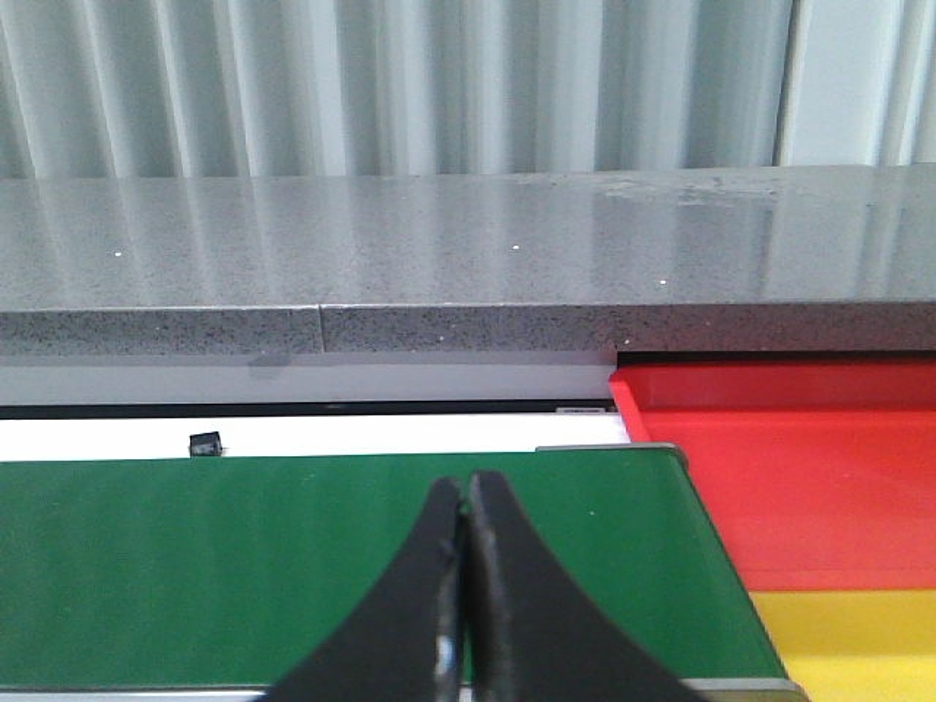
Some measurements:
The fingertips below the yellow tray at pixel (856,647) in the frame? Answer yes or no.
No.

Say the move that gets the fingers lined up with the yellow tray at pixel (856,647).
Aiming the tool tip at the yellow tray at pixel (856,647) without moving forward requires 174 mm to the right and 178 mm down.

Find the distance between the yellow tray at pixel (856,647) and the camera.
In this image, the depth of the yellow tray at pixel (856,647) is roughly 329 mm.

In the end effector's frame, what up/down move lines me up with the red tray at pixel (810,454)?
The TCP, moving up or down in the tool frame to center on the red tray at pixel (810,454), needs to go 177 mm down.

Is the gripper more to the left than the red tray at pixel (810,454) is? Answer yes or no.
yes

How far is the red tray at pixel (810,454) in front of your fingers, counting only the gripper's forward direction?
Along where the gripper points, the separation between its tips and the red tray at pixel (810,454) is 335 mm.

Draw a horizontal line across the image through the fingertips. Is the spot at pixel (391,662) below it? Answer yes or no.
Yes.

